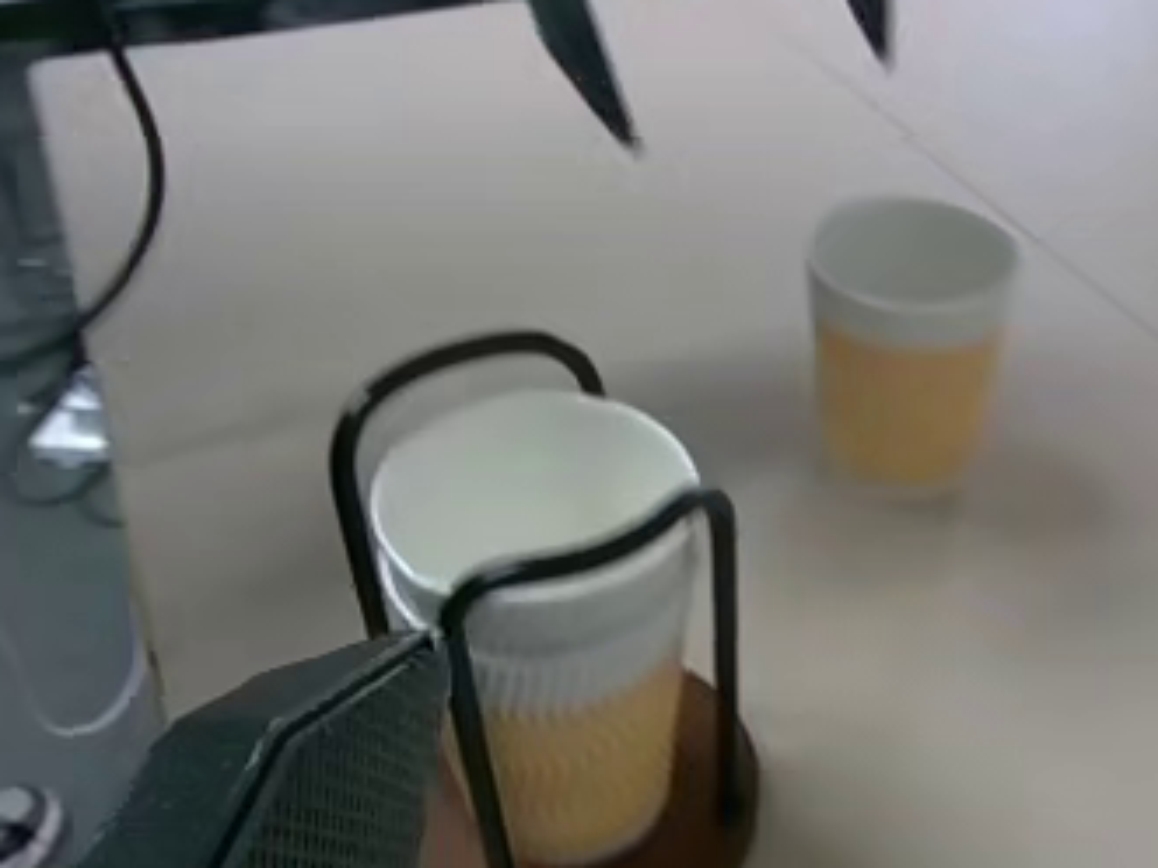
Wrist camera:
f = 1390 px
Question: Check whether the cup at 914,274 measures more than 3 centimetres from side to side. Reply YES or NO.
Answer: YES

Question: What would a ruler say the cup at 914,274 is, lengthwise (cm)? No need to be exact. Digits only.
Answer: 10

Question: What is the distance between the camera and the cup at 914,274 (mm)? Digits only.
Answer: 459

